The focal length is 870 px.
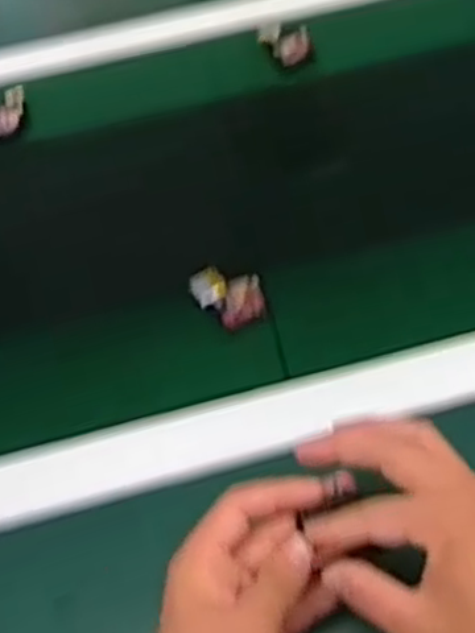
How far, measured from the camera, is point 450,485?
0.439 meters

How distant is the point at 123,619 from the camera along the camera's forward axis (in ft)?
1.887

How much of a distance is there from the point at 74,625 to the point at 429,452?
24.8 centimetres

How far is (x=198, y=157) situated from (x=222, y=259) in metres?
0.114

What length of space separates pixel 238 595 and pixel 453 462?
0.125 metres

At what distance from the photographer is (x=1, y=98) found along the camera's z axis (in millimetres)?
779

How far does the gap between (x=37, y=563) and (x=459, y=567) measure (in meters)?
0.271

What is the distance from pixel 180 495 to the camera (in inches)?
23.28

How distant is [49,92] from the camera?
31.11 inches

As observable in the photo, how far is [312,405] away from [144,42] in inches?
15.49

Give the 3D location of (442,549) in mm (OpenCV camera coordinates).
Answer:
(94, 103, 417)

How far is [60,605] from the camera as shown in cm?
57.0

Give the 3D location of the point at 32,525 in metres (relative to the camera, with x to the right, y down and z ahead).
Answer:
(-0.121, 0.120, 0.575)

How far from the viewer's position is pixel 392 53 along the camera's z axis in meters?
0.831

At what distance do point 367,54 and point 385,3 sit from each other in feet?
0.176

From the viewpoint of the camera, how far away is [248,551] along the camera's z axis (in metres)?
0.476

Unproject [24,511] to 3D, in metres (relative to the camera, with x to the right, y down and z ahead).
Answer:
(-0.129, 0.114, 0.586)

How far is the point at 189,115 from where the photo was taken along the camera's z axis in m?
0.868
